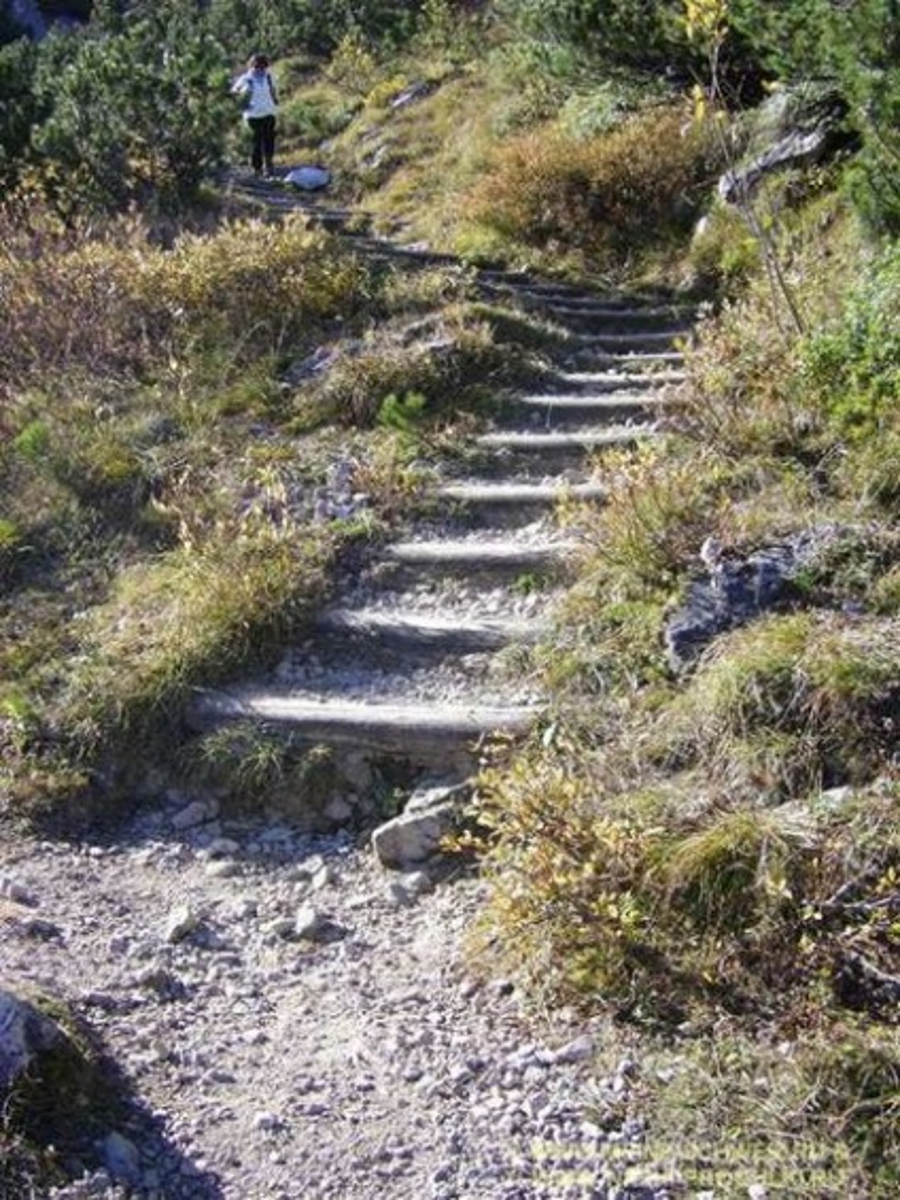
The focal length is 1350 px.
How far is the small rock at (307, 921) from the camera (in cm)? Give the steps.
Edges: (307, 903), (307, 940)
Physical size ≈ 13.2 cm
Size in the image = 940 - 903 = 37 px
Depth = focal length · physical size / size in the image = 1350 · 13.2 / 37 = 481.6 cm
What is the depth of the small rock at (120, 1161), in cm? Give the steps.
Edges: (120, 1133), (120, 1183)
Physical size ≈ 13.5 cm
Size in the image = 1183 - 1133 = 50 px
Depth = focal length · physical size / size in the image = 1350 · 13.5 / 50 = 364.5 cm
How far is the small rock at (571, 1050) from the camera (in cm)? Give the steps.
Edges: (554, 1060), (593, 1043)
Physical size ≈ 12.5 cm
Size in the image = √((593 - 554)² + (1060 - 1043)²) = 43 px
Depth = focal length · physical size / size in the image = 1350 · 12.5 / 43 = 392.4 cm
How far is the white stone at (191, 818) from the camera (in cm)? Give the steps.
Edges: (172, 826), (215, 803)
Physical size ≈ 19.4 cm
Size in the image = √((215 - 172)² + (826 - 803)²) = 49 px
Depth = focal length · physical size / size in the image = 1350 · 19.4 / 49 = 534.5 cm
